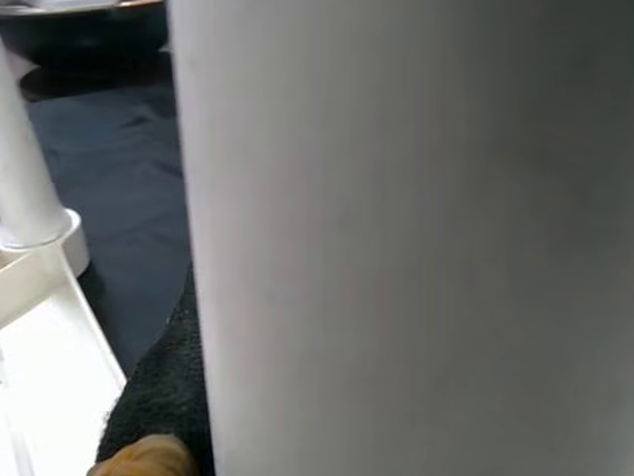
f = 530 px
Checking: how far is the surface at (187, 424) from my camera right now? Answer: about 2.6in
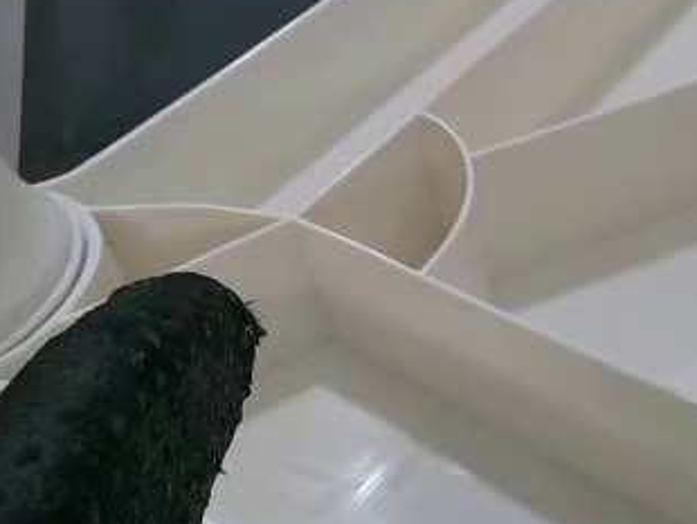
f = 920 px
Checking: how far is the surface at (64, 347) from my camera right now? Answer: about 3.2in
